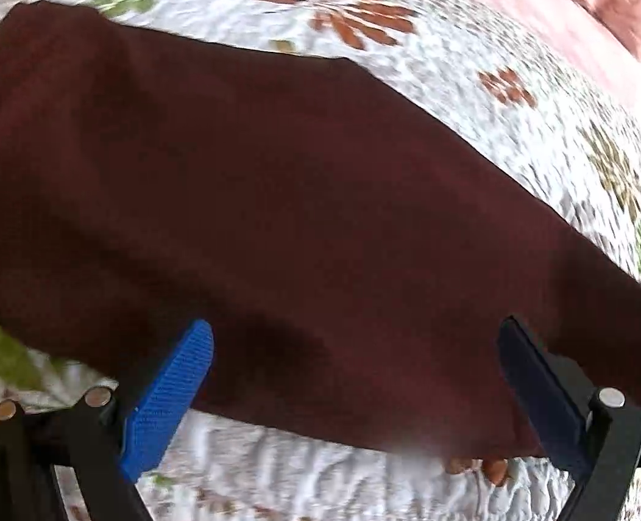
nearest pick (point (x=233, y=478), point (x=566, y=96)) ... Point (x=233, y=478)
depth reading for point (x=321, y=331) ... 0.169 metres
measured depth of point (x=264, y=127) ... 0.203 metres
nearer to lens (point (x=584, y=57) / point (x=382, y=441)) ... Point (x=382, y=441)
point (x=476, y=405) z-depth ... 0.176 metres
